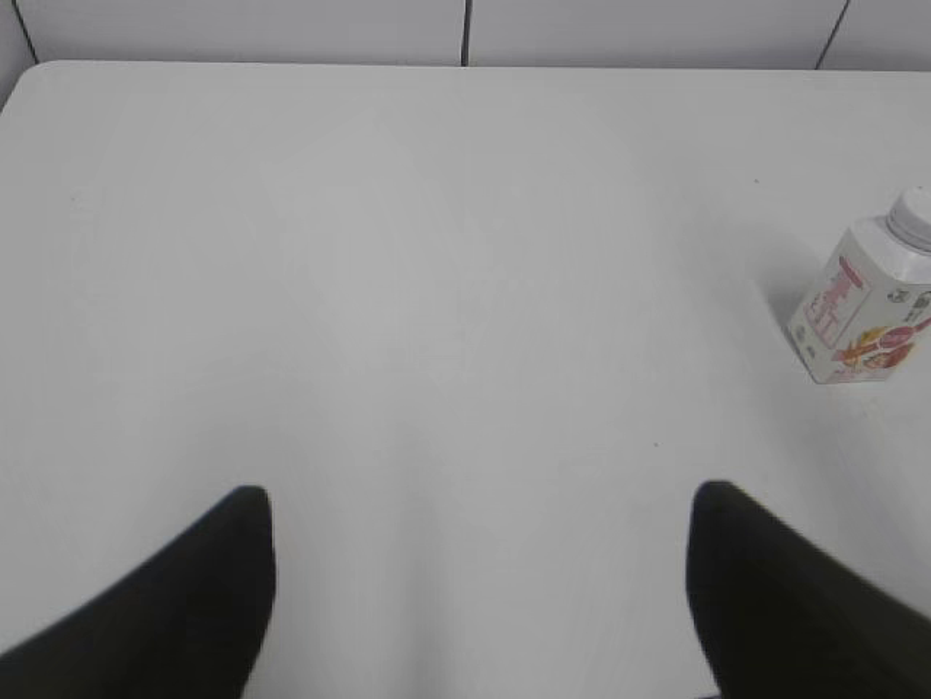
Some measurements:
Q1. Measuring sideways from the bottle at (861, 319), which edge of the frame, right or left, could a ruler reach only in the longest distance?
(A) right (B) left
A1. (B) left

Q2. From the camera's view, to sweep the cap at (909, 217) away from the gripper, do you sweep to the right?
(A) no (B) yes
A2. (B) yes

